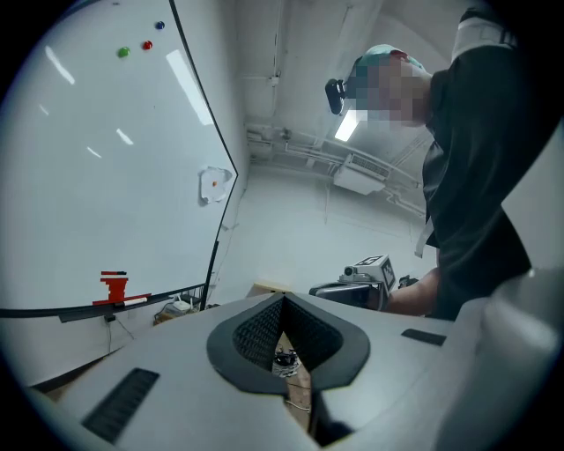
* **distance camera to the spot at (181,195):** 51.7 centimetres
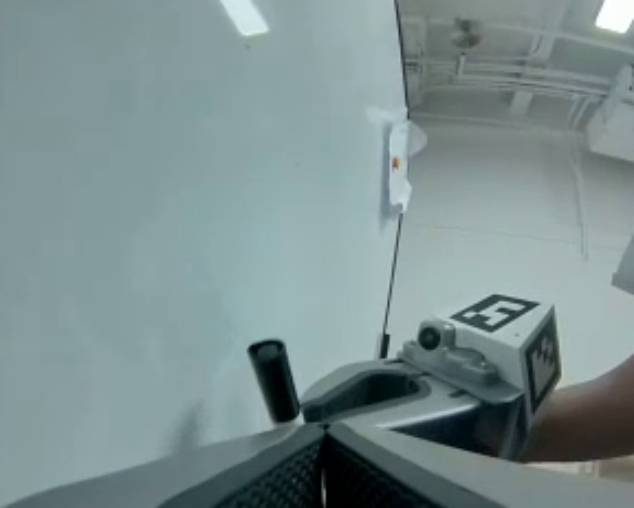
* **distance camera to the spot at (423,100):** 256.6 centimetres
